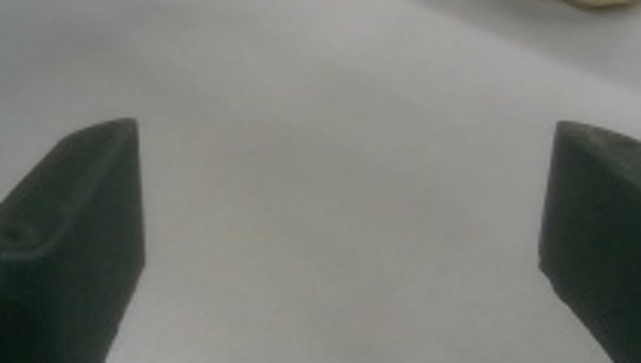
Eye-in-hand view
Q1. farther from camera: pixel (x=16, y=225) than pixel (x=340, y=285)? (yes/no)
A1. no

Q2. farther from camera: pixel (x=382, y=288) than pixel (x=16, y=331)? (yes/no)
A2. yes

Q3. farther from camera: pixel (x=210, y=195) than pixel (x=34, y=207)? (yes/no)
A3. yes

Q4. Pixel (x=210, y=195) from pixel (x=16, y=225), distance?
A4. approx. 161 millimeters

